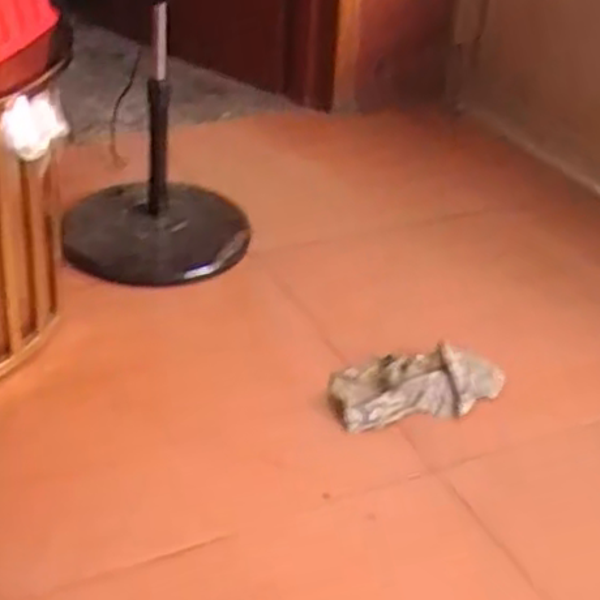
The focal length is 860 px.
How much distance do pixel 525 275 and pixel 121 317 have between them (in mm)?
773

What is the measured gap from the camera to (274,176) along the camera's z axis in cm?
185.4

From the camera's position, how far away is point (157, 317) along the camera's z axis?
1453 millimetres

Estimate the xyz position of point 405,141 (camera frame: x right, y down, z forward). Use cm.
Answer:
(25.3, -39.2, 213.1)

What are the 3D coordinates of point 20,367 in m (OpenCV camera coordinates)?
(-0.424, 0.102, 1.276)

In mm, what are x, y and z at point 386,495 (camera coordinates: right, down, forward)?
(107, 250, 1184)

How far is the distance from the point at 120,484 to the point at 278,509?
0.212m

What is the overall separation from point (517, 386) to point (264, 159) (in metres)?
0.773

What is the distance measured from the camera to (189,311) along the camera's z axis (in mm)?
1479

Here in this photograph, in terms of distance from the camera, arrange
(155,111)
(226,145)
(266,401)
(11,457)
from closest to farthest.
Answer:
1. (11,457)
2. (266,401)
3. (155,111)
4. (226,145)

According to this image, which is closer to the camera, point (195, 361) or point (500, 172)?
point (195, 361)

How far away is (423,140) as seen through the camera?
2142mm

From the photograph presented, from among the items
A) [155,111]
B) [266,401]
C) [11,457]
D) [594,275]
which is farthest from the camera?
[594,275]

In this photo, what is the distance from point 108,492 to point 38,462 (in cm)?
11.1

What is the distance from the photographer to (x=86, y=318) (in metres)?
1.409

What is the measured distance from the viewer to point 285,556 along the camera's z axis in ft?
3.587

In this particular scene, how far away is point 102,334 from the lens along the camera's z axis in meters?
1.387

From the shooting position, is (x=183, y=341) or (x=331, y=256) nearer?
(x=183, y=341)

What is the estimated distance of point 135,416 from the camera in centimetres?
125.3

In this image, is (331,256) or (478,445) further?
(331,256)

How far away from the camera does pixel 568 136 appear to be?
7.091ft

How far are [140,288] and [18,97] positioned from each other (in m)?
0.517

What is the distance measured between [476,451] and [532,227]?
729 millimetres
